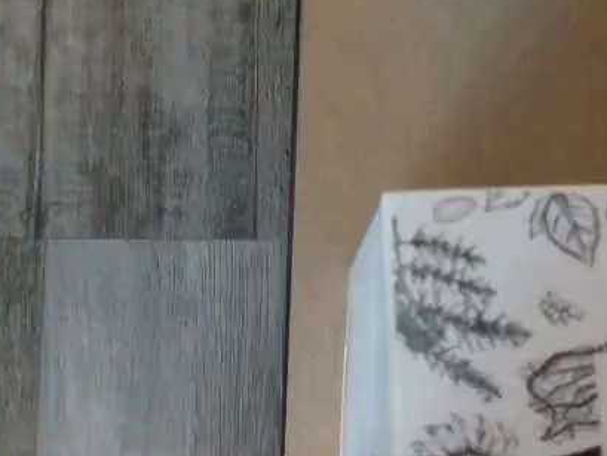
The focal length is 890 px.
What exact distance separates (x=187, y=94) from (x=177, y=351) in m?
0.104

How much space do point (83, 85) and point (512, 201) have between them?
293mm

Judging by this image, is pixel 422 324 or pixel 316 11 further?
pixel 316 11

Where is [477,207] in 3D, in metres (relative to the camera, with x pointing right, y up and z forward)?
(0.022, 0.003, 0.111)

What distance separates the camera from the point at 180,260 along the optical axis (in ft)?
1.202

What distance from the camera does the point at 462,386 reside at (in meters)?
0.108

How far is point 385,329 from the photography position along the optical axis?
4.47 inches

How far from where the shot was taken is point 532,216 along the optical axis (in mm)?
110

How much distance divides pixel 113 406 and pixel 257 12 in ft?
0.556

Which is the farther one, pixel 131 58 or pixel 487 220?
pixel 131 58

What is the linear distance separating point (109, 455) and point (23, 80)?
0.153 meters

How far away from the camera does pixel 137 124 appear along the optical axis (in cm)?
37.2

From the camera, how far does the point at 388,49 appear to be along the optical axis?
11.77 inches

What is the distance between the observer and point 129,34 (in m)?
0.376

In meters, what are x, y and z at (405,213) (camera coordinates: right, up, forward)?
(0.013, 0.002, 0.112)

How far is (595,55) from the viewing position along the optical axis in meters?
0.297

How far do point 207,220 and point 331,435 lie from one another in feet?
0.385

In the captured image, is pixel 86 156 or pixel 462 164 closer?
pixel 462 164

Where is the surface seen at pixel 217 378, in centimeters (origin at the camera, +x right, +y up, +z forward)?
(-3.4, -5.9, 36.1)

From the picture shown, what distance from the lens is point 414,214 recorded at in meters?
0.112

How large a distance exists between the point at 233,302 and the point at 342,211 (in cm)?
8.8

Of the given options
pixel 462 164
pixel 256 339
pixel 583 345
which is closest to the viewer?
pixel 583 345

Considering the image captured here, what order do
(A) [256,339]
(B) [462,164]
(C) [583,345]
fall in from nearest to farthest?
(C) [583,345]
(B) [462,164]
(A) [256,339]
